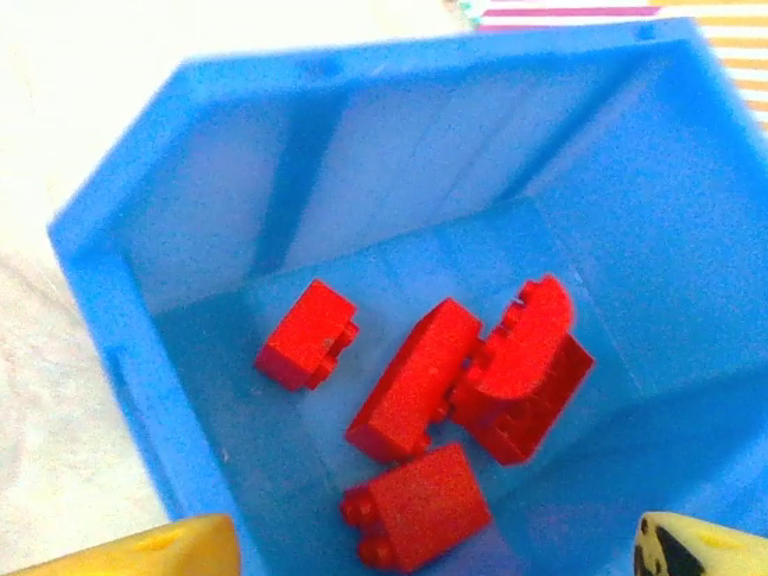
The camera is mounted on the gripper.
Question: Would a straight-line move of 0.26 m from the gripper's fingertips be too short to reach the blue tray at (411, 175)?
a: Yes
b: No
Answer: b

Question: Is the red lego at (424, 508) within 0.05 m of the gripper's fingertips, taking the shortest straight path?
a: No
b: Yes
Answer: a

